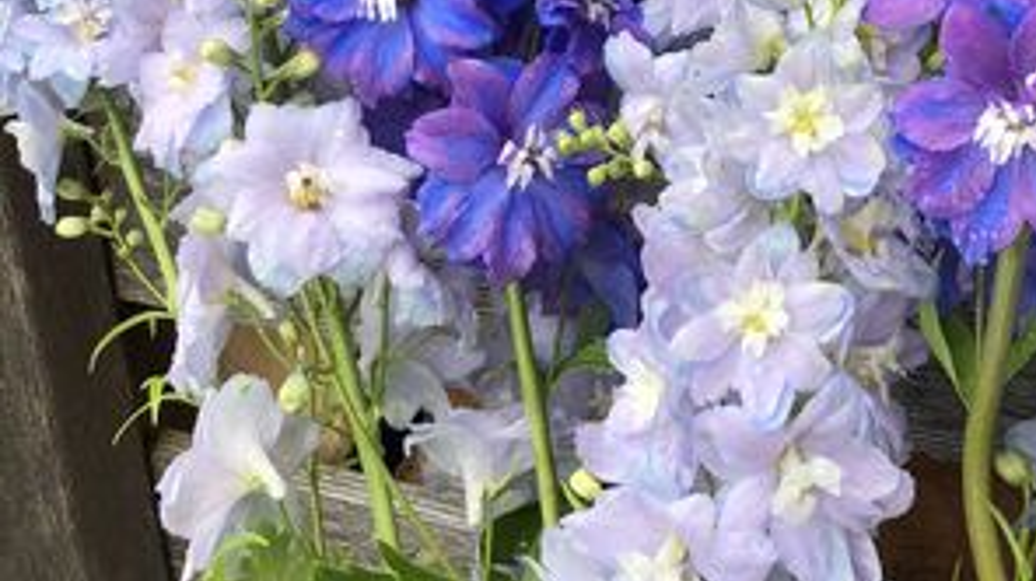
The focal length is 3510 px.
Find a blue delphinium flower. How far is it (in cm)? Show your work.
Location: (505, 169)
Opposite edges: (484, 57), (519, 278)
Size in pixels = sqrt((519 - 484)^2 + (278 - 57)^2) = 224 px
Physical size: about 5.9 cm
Depth = focal length * physical size / size in pixels = 3510 * 5.9 / 224 = 92.5 cm
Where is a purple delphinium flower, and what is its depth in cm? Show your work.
Location: (1020, 127)
Opposite edges: (995, 253), (1023, 1)
Size in pixels = sqrt((1023 - 995)^2 + (253 - 1)^2) = 254 px
Physical size: about 5.9 cm
Depth = focal length * physical size / size in pixels = 3510 * 5.9 / 254 = 81.5 cm
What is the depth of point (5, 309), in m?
1.227
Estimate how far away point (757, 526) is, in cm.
83.4
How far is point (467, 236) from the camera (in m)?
0.919
